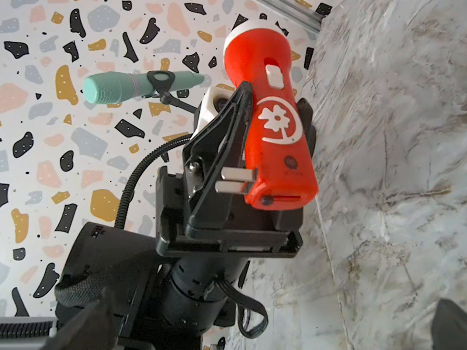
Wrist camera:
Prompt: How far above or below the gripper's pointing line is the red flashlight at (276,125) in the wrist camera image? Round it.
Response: 1 cm up

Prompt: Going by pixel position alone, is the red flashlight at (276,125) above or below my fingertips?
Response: Above

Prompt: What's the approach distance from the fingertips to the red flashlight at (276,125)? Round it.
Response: About 10 cm

